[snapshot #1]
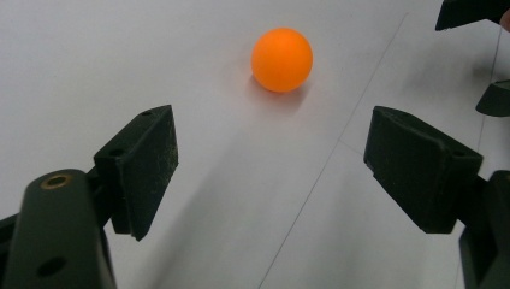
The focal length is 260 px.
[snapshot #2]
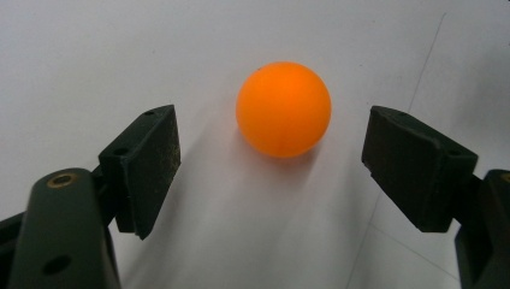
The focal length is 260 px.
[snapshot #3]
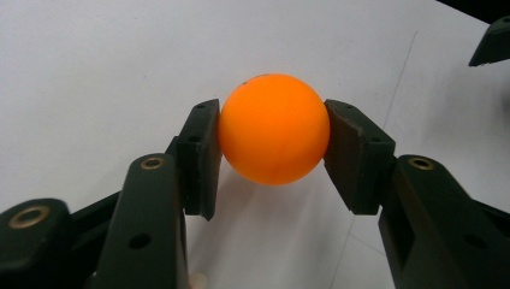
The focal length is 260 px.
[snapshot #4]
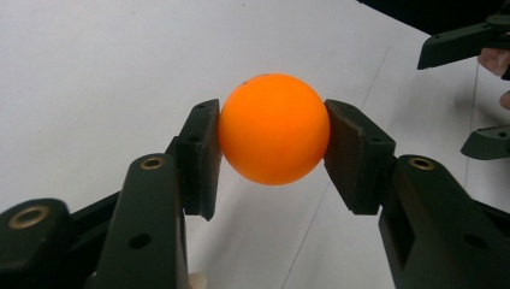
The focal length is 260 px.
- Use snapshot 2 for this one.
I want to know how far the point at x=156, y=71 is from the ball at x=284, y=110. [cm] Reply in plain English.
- Somewhere around 7.8 centimetres.
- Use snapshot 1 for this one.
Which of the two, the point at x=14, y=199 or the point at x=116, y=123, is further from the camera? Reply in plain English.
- The point at x=116, y=123, I'd say.
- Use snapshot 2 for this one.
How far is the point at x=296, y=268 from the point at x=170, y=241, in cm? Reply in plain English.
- Close to 5.1 centimetres.
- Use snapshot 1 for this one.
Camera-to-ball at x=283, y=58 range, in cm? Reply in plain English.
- The ball at x=283, y=58 sits about 15.4 centimetres away.
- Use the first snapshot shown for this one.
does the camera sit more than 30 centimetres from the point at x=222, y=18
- No
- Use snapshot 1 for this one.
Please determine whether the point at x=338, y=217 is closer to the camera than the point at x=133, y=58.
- Yes
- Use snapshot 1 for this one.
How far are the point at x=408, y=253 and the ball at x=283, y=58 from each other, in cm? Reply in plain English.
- The distance is about 13.3 centimetres.
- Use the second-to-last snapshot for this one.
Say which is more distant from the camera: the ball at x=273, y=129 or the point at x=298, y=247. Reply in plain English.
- The point at x=298, y=247 is more distant.
